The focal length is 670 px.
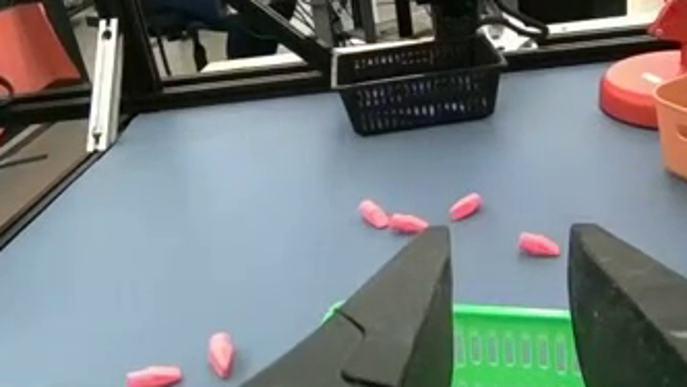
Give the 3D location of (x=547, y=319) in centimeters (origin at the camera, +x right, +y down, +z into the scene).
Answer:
(8.2, 5.1, 26.4)

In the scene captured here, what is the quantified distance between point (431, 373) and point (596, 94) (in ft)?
1.98

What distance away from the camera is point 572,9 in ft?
7.53

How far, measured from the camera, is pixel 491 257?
40.8cm

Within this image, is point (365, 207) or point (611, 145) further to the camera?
point (611, 145)

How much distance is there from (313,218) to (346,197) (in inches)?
1.39

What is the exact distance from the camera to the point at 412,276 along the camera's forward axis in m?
0.09

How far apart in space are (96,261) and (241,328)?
15.5 centimetres

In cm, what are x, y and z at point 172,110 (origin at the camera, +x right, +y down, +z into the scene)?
(-18.8, -9.5, 79.0)

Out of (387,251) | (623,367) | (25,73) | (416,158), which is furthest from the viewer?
(25,73)

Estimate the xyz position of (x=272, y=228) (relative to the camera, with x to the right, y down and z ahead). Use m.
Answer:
(-0.048, 0.024, 0.492)

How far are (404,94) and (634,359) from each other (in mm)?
535

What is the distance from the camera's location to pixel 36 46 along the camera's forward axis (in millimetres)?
3731

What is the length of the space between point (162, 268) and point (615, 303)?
41.9 centimetres

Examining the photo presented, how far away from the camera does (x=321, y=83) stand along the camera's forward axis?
0.76 metres

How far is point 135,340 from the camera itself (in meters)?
0.40

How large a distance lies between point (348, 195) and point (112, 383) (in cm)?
21.4

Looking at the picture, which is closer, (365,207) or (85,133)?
(365,207)

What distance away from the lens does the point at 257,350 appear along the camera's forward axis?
370 millimetres

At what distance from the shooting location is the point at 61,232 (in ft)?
1.79

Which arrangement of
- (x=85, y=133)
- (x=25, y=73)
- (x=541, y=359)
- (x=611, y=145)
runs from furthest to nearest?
(x=25, y=73) > (x=85, y=133) > (x=611, y=145) > (x=541, y=359)

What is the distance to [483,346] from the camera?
27.8 centimetres

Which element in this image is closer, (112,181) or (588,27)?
(112,181)
